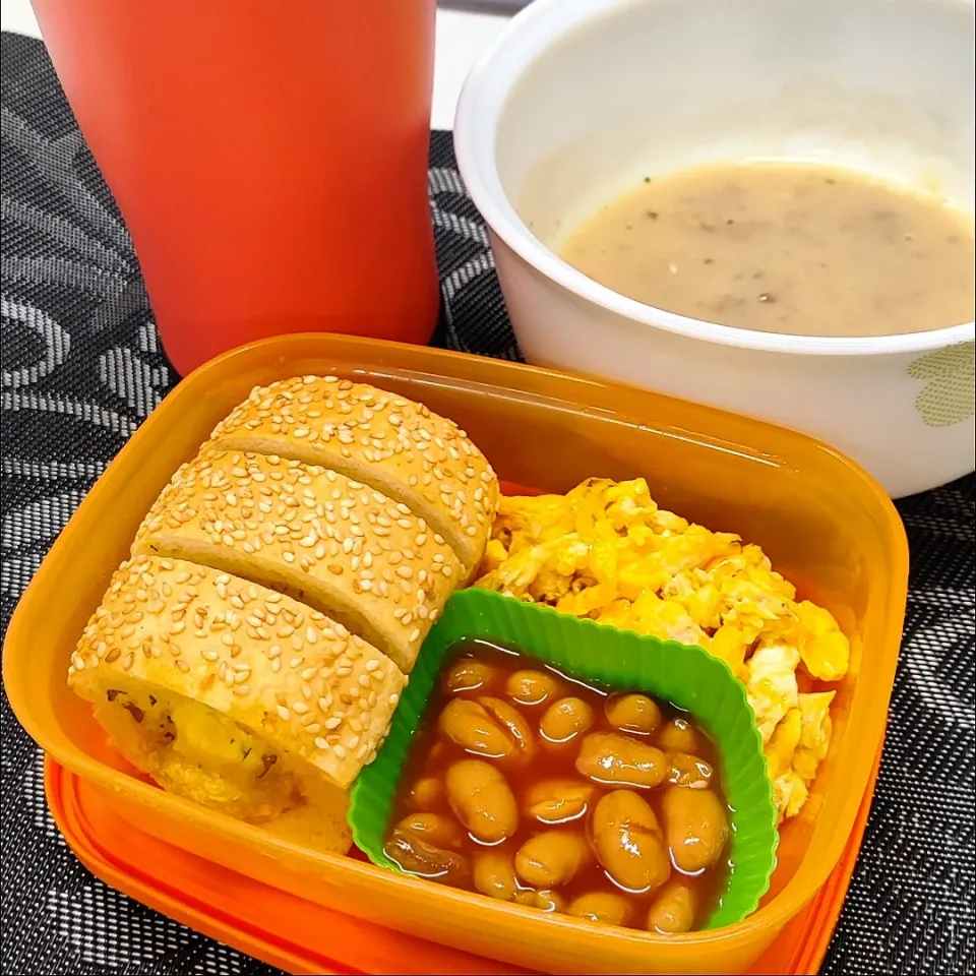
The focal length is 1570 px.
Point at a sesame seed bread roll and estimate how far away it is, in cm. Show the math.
Location: (233, 689)
Opposite edges: (86, 628), (376, 747)
Size in pixels = sqrt((376 - 86)**2 + (747 - 628)**2) = 313 px
True size ~ 4.9 cm
Distance from the camera = focal length * true size / size in pixels = 1570 * 4.9 / 313 = 24.6 cm
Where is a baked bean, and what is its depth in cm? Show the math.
Location: (629, 841)
Opposite edges: (610, 793), (650, 890)
Size in pixels = sqrt((650 - 610)**2 + (890 - 793)**2) = 105 px
True size ~ 1.6 cm
Distance from the camera = focal length * true size / size in pixels = 1570 * 1.6 / 105 = 23.9 cm
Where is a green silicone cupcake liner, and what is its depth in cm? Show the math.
Location: (614, 672)
Opposite edges: (410, 675), (764, 764)
Size in pixels = sqrt((764 - 410)**2 + (764 - 675)**2) = 365 px
True size ~ 6.1 cm
Distance from the camera = focal length * true size / size in pixels = 1570 * 6.1 / 365 = 26.2 cm
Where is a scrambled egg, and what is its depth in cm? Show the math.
Location: (679, 603)
Opposite edges: (502, 499), (829, 704)
Size in pixels = sqrt((829 - 502)**2 + (704 - 499)**2) = 386 px
True size ~ 6.7 cm
Distance from the camera = focal length * true size / size in pixels = 1570 * 6.7 / 386 = 27.3 cm
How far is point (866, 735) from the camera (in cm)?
24.4
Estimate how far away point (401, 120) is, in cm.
27.8
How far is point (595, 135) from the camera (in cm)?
33.4
